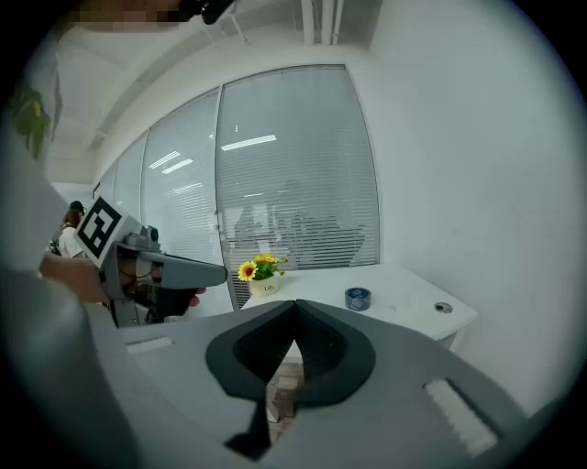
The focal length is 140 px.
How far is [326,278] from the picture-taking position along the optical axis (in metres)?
0.713

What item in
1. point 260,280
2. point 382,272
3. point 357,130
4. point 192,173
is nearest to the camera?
point 260,280

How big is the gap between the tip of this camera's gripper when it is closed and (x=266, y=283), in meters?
0.529

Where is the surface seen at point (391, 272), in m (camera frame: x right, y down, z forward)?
(0.529, 0.226, 0.656)

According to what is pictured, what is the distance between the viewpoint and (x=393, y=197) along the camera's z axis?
2.288 ft

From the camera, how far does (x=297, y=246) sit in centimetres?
89.1

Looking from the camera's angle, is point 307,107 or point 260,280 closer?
point 260,280

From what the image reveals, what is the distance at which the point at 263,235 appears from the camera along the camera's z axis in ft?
3.009

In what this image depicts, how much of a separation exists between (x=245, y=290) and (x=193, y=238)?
23.61 inches

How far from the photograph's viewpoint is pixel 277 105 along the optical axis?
0.825 metres

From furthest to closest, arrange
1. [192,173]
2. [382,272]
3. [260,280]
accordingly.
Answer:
[192,173] → [382,272] → [260,280]

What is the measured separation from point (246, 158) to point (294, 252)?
748mm

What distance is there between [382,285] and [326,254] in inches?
15.17

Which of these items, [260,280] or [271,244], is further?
[271,244]

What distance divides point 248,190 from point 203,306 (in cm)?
112.4

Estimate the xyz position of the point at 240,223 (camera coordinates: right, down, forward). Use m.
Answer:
(-0.381, -0.053, 0.933)

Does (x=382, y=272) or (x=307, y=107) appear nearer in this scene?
(x=382, y=272)

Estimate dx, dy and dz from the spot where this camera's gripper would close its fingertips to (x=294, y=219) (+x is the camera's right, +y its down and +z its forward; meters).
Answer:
(0.006, -0.131, 0.772)

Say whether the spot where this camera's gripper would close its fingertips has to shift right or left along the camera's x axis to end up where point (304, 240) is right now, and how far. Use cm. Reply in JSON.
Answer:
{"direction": "right", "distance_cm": 6.5}

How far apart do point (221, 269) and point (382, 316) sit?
476 millimetres

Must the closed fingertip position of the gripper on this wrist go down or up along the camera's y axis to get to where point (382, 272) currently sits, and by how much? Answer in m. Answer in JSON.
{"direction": "down", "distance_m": 0.172}

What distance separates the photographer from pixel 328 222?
849mm

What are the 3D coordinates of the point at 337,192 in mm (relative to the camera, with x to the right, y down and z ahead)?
(262, -242, 825)

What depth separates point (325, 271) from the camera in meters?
0.807

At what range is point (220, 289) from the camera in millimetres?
1005

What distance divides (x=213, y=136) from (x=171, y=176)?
56.9 centimetres

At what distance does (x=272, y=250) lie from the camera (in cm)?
91.7
